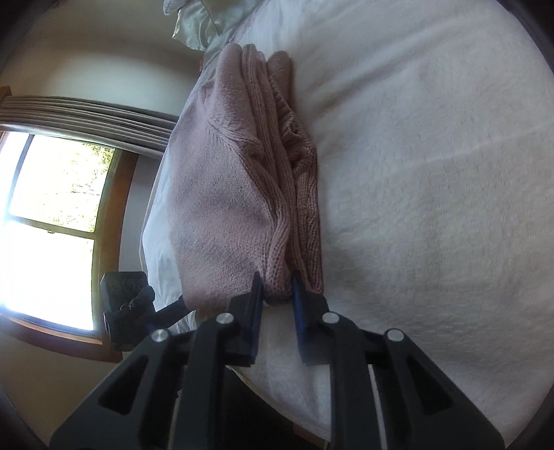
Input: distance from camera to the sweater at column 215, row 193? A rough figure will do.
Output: 16cm
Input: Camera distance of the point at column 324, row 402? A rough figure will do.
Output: 10cm
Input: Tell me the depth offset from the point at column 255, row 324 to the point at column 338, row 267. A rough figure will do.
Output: 3cm
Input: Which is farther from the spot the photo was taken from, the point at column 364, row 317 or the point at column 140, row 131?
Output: the point at column 140, row 131
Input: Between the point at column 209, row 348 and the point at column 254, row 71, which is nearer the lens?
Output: the point at column 209, row 348
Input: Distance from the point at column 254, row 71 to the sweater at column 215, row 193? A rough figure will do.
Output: 12cm
